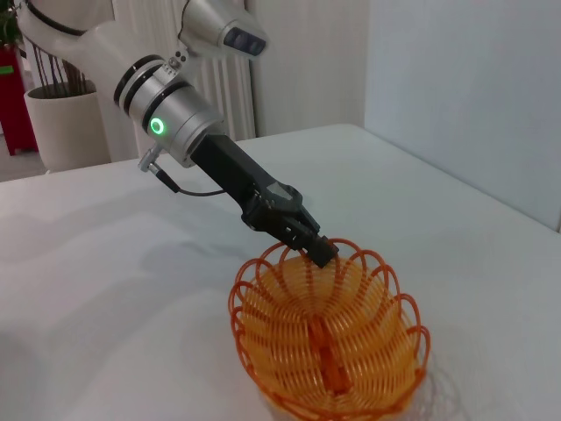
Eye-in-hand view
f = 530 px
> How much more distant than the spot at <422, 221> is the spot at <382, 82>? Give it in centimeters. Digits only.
23
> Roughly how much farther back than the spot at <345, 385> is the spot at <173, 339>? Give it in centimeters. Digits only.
6
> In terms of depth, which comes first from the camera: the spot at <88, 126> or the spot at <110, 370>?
spot at <110, 370>
